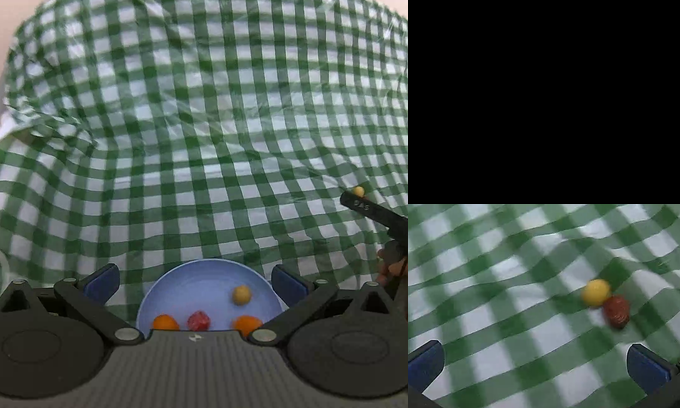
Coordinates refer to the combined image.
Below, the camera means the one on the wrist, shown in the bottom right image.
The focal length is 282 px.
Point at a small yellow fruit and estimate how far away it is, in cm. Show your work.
Pixel: (596, 292)
Edges: (585, 304), (607, 281)
Span in the image = √((607 - 585)² + (304 - 281)²) = 32 px
Actual span ≈ 3.0 cm
Distance = focal length × actual span / span in the image = 282 × 3.0 / 32 = 26.4 cm
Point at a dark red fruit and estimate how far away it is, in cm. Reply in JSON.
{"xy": [618, 311], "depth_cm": 24.9}
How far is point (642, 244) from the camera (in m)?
0.31
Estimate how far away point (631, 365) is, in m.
0.12
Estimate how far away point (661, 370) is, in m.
0.09
